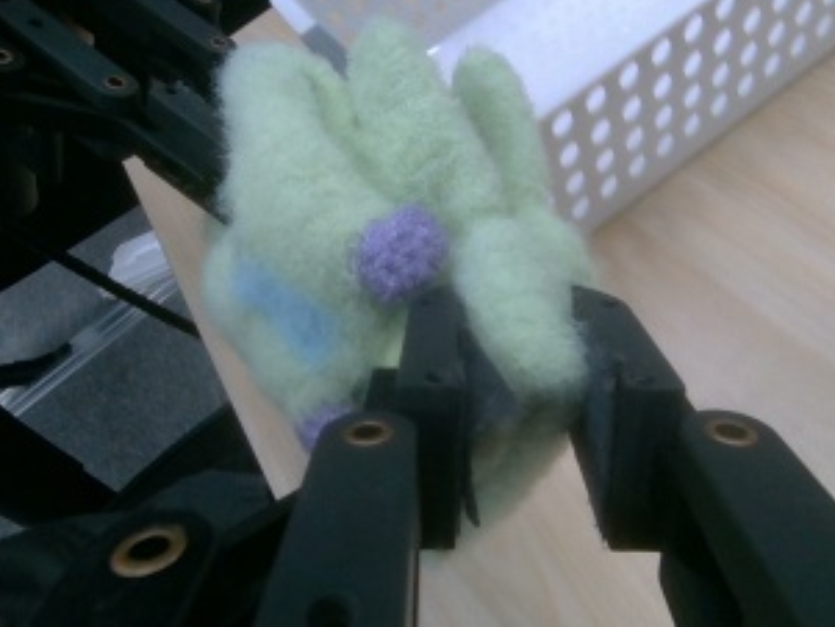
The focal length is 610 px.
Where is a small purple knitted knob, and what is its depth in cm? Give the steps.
Pixel: (403, 253)
Endpoints: (362, 280), (440, 222)
Size in the image = √((440 − 362)² + (280 − 222)²) = 97 px
Real size ≈ 1.4 cm
Depth = focal length × real size / size in the image = 610 × 1.4 / 97 = 8.8 cm
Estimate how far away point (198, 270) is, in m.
0.343
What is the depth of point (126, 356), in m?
1.241
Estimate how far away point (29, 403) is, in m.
1.263
